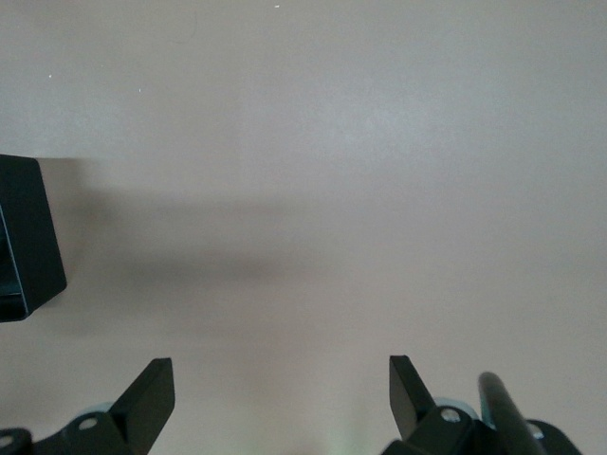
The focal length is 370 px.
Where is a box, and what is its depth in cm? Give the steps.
Pixel: (24, 237)
Edge pixels: (33, 158), (33, 312)
Span in the image = 312 − 158 = 154 px
Actual span ≈ 23.5 cm
Distance = focal length × actual span / span in the image = 370 × 23.5 / 154 = 56.5 cm
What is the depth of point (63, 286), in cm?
59.9
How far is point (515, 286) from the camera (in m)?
0.608
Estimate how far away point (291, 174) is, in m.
0.580
